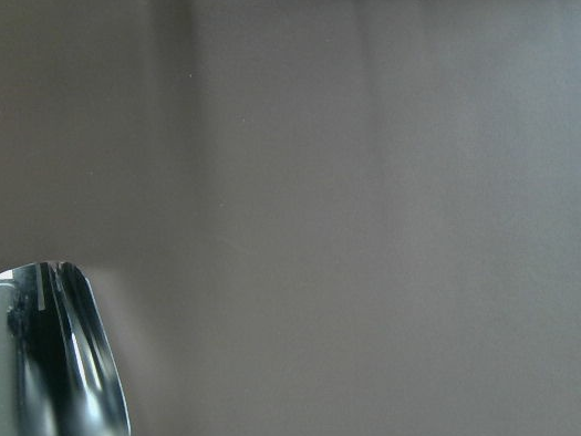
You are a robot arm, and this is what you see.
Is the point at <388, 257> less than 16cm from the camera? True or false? False.
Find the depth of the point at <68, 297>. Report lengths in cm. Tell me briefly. It's roughly 29.1cm from the lens.
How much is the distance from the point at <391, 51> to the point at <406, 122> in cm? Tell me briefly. I get 4.4cm.
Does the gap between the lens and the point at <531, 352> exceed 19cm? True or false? True.
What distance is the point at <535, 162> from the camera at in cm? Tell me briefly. Around 31.4cm.
